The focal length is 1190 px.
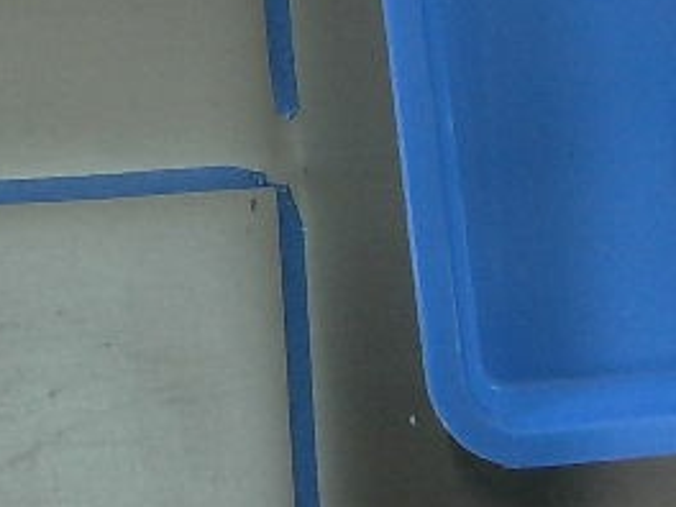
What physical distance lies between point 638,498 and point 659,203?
4.66 inches

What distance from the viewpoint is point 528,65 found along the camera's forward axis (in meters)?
0.479

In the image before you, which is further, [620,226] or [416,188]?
[620,226]

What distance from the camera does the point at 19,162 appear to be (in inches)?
18.76

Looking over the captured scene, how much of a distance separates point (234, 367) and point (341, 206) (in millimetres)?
79

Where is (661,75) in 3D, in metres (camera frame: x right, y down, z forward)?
(0.129, -0.072, 0.481)

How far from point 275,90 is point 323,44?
0.027m

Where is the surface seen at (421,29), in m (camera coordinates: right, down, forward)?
(0.032, -0.085, 0.446)

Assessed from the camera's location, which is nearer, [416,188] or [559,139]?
[416,188]

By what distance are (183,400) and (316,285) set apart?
0.072 meters

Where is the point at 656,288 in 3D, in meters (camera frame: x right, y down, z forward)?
(0.127, 0.013, 0.490)

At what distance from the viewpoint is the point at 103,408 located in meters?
0.488

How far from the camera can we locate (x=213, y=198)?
18.91 inches

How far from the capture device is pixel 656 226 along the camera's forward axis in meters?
0.488

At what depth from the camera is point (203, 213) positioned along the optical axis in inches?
18.93

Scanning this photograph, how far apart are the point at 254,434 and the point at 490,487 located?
0.097 m

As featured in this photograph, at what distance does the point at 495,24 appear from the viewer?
1.564 feet

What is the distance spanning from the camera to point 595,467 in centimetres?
49.7

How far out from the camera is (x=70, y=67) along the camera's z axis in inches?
18.62

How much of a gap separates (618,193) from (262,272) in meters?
0.146
